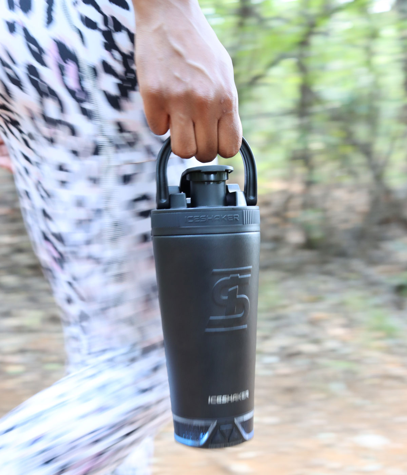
Question: Of the speaker base and the insulated shaker bottle near 208,297, name the bigger one.
Answer: The insulated shaker bottle.

Question: how wide the insulated shaker bottle near 208,297 is?
Answer: 3.2 in.

